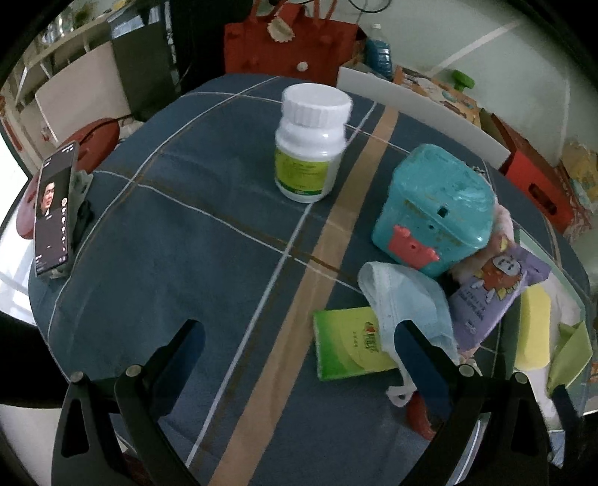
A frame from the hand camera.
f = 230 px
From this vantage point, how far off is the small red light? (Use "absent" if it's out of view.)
absent
